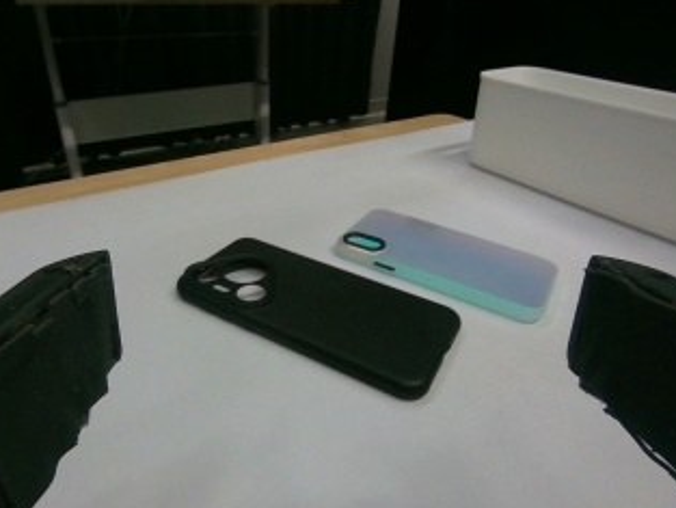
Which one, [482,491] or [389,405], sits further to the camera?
[389,405]

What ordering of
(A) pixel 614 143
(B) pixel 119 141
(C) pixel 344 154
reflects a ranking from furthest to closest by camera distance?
(B) pixel 119 141, (C) pixel 344 154, (A) pixel 614 143

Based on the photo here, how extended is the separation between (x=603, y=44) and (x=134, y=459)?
49.29 inches

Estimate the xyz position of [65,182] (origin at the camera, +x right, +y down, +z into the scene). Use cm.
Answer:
(-28.3, -7.4, 46.5)

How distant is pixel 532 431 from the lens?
226mm

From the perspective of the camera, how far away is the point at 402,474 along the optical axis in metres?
0.200

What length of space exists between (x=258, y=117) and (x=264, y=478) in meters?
1.871

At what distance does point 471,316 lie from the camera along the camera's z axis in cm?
29.9

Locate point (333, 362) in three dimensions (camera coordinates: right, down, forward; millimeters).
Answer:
(-3, 56, 245)

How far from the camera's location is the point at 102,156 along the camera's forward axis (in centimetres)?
203.2

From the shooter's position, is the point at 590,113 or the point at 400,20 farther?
the point at 400,20

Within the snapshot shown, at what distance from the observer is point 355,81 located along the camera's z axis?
8.767 ft

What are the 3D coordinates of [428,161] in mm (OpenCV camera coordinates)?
(100, -103, 533)

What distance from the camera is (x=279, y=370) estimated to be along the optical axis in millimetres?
244

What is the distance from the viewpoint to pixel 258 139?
1.981m

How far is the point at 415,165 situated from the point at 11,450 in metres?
0.494

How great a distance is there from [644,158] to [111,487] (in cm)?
43.4

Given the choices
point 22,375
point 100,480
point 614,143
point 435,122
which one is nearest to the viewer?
point 22,375

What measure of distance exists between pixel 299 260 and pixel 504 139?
28.0 cm

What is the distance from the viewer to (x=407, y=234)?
1.196 ft

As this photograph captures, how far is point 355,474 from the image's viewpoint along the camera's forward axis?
19.7cm

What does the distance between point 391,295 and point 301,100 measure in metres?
2.403

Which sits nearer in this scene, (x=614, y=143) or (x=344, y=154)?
(x=614, y=143)
